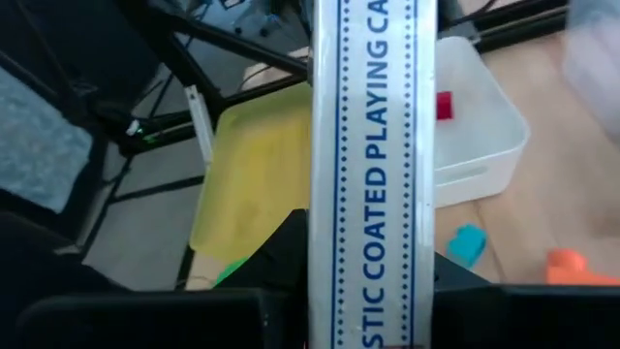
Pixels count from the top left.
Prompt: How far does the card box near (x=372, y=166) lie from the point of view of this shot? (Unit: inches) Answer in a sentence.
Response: Seen from the camera, the card box near (x=372, y=166) lies at a depth of 2.2 inches.

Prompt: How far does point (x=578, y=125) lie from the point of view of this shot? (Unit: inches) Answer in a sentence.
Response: Seen from the camera, point (x=578, y=125) lies at a depth of 13.6 inches.

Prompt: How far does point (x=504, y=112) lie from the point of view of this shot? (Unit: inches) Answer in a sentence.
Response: Seen from the camera, point (x=504, y=112) lies at a depth of 12.4 inches.

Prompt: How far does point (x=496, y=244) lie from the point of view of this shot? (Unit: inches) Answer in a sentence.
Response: Seen from the camera, point (x=496, y=244) lies at a depth of 12.1 inches.

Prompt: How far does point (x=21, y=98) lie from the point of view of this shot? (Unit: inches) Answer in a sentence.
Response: Seen from the camera, point (x=21, y=98) lies at a depth of 81.0 inches.

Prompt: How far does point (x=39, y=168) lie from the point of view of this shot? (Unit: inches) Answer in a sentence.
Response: Seen from the camera, point (x=39, y=168) lies at a depth of 77.4 inches.

